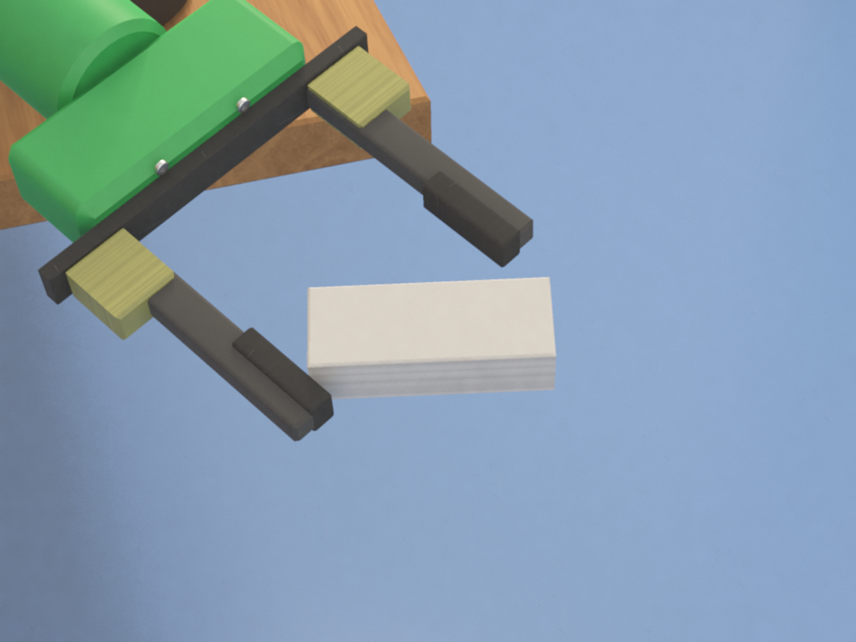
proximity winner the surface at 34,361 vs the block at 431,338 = the block at 431,338
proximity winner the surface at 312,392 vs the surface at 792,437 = the surface at 312,392
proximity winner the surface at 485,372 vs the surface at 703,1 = the surface at 485,372
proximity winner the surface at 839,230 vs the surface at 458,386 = the surface at 458,386
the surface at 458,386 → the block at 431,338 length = 1.8 centimeters
